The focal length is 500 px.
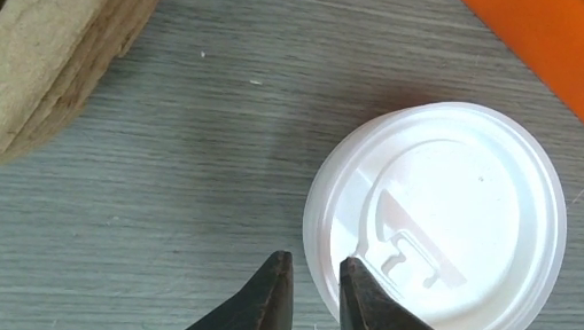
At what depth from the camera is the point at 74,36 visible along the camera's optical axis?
0.353 ft

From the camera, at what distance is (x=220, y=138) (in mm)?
195

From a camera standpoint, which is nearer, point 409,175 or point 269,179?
point 409,175

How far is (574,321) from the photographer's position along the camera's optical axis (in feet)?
0.732

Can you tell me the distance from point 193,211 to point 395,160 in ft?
0.270

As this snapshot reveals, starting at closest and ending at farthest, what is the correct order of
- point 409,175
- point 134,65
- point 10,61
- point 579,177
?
point 10,61, point 409,175, point 134,65, point 579,177

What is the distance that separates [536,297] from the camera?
172 millimetres

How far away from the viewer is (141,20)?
0.456ft

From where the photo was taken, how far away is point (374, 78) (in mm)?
199

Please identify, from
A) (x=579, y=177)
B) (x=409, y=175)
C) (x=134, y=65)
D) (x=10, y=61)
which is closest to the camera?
(x=10, y=61)

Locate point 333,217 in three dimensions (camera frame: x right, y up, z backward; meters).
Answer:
(0.014, -0.017, -0.163)

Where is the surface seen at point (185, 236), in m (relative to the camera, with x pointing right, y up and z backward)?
(-0.042, -0.029, -0.198)

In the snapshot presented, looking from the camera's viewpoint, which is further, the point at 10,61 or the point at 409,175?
the point at 409,175

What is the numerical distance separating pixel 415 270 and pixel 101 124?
0.127 meters

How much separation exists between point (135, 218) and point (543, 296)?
156 millimetres

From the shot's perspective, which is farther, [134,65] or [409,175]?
[134,65]

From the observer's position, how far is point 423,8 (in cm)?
19.7

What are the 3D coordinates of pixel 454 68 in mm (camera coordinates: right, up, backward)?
(67, 39, -202)

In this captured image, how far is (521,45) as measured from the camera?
0.637ft

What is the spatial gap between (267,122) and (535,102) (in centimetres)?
11.4

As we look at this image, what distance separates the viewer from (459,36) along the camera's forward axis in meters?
0.200

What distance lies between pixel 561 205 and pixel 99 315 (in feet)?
0.594

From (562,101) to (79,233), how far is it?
0.674ft
